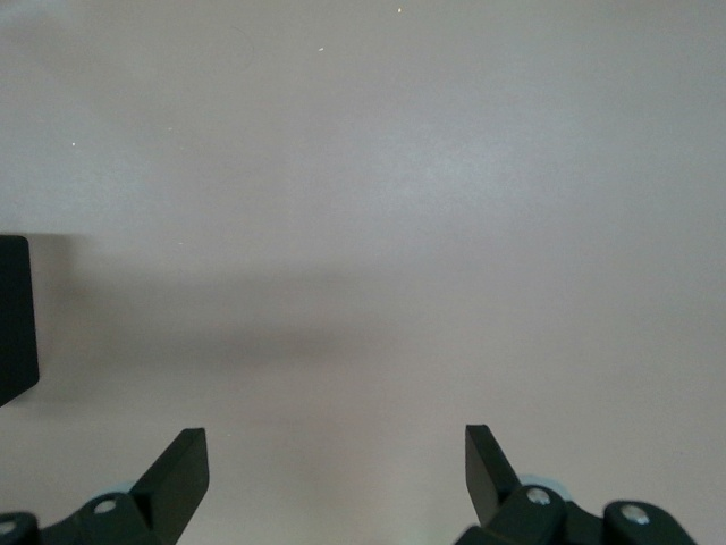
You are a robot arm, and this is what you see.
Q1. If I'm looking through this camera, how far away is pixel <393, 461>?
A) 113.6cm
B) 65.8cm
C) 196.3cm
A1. B

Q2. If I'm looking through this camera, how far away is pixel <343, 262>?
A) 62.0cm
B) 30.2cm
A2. A

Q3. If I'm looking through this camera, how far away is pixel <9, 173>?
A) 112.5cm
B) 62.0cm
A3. B

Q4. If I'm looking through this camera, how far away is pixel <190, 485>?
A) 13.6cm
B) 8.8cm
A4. A

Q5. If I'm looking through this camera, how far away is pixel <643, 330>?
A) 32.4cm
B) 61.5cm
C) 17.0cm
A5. B

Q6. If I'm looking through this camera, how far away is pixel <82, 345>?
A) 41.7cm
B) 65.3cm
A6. B

